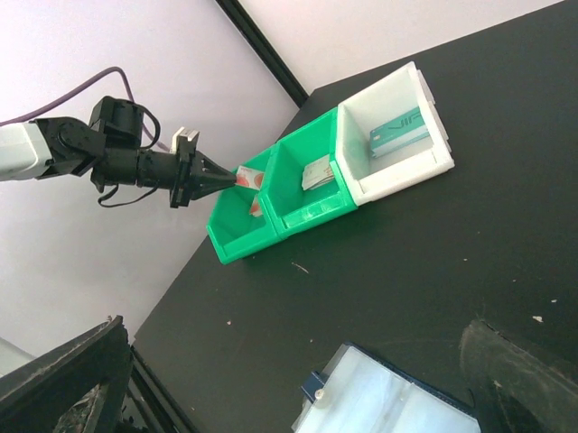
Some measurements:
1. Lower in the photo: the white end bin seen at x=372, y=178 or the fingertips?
the fingertips
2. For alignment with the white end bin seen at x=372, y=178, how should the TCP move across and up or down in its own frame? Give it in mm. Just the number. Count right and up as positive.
[+96, -71]
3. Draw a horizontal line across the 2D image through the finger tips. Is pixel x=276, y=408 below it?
yes
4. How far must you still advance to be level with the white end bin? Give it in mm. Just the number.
332
